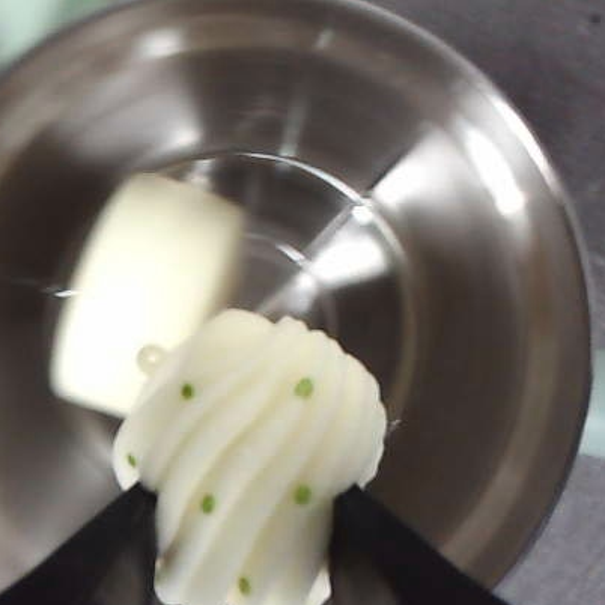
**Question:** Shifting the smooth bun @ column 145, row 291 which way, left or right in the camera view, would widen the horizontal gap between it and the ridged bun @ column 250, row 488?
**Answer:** left

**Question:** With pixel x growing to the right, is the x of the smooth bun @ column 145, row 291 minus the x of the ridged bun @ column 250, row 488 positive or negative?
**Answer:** negative

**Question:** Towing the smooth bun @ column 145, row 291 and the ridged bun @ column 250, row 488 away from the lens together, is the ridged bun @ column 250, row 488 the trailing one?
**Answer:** yes

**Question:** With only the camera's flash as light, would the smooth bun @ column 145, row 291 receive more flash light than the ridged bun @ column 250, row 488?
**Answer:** no

